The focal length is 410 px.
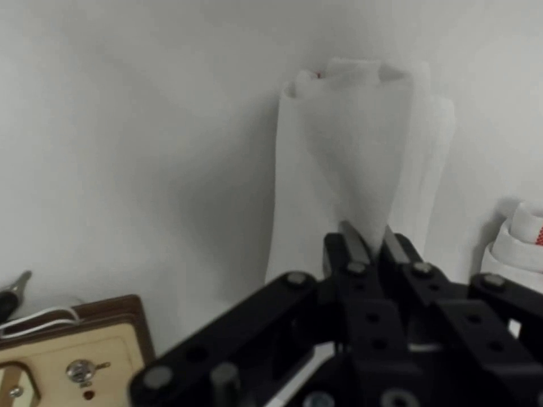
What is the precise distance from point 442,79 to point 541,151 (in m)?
0.10

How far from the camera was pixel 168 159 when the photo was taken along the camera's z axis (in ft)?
0.78

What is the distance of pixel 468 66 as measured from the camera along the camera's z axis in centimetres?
25.1

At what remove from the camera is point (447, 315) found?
98 millimetres

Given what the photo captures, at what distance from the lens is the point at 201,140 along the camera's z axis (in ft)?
0.78

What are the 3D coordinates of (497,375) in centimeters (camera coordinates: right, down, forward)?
(4.3, 3.2, 7.7)

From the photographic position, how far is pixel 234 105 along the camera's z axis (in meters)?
0.23

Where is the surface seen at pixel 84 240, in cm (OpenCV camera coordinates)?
(-10.8, 2.2, 24.5)

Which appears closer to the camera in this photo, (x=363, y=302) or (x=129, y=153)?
(x=363, y=302)

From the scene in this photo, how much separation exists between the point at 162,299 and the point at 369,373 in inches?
8.26

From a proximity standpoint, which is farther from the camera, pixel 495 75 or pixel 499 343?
pixel 495 75

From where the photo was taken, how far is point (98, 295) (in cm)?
25.8

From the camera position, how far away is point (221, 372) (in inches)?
3.42

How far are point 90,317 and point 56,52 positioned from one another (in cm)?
14.5

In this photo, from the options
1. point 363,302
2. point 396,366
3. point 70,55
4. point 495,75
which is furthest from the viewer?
point 495,75

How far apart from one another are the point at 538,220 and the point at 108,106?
26.7cm

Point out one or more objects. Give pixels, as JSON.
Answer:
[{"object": "towel", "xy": [356, 124]}]

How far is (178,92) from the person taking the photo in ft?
0.74
